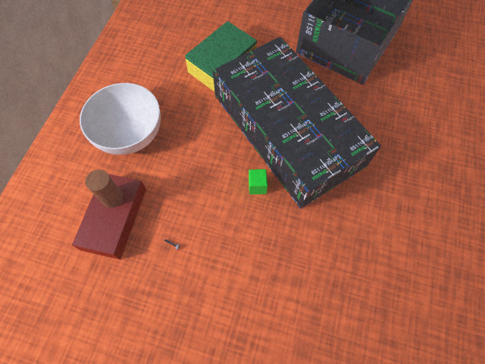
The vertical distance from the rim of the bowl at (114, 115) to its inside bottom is 44 mm.
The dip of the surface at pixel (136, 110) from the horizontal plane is 38 degrees.
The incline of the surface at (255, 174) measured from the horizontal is 0 degrees.
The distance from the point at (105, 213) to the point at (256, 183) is 189 mm.
